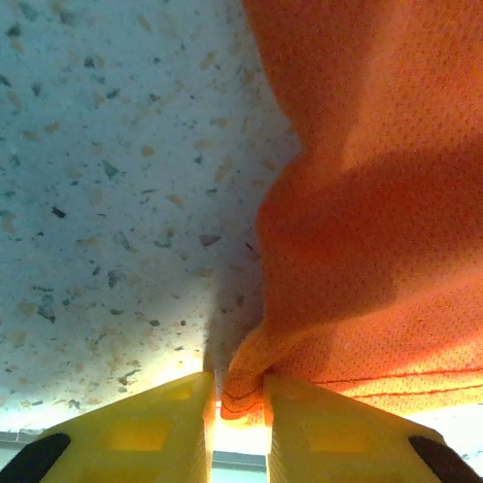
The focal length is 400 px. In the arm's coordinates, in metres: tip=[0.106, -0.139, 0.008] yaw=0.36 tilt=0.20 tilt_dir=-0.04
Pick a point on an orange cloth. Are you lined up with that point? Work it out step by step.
Orange cloth: pixel (410, 232)
Spot straight below the gripper: (238, 393)
Error right in the picture ≈ 0.030 m
Error up in the picture ≈ 0.043 m
Picture right, in the arm's axes = (cos(yaw), sin(yaw)) = (cos(0.36), sin(0.36)) = (0.936, 0.352)
Picture up, in the arm's axes = (-sin(yaw), cos(yaw)) = (-0.352, 0.936)
Move = error right * picture right + error up * picture up = 0.030 * (0.936, 0.352) + 0.043 * (-0.352, 0.936) = (0.013, 0.051) m
Goal = tip + move = (0.106, -0.139) + (0.013, 0.051) = (0.119, -0.088) m
Distance to move = sqrt(0.013^2 + 0.051^2) = 0.053 m
Lined up (within 0.02 m)? 0.053 >= 0.02, so no
